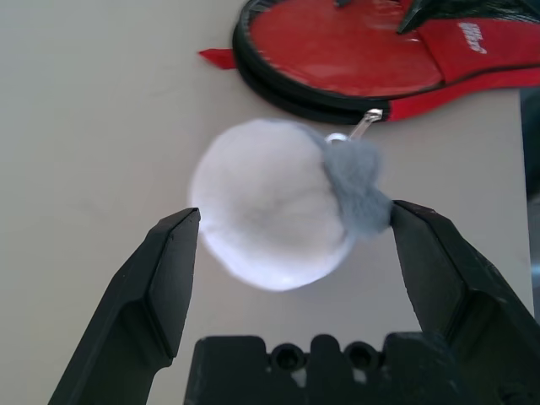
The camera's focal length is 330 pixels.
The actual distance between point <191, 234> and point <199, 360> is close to 5.6 centimetres.
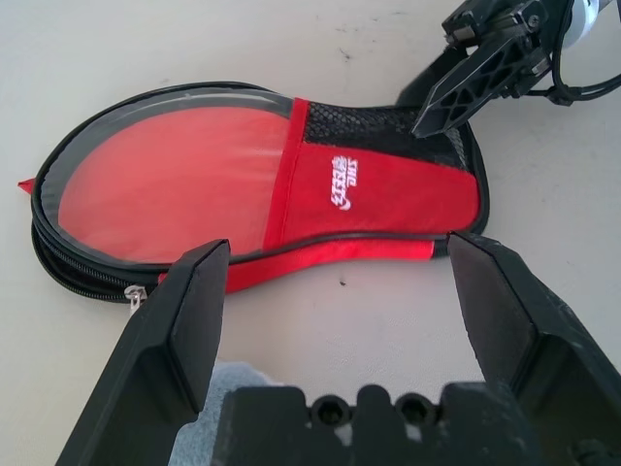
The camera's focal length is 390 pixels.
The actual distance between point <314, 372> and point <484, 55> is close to 21.4 centimetres.
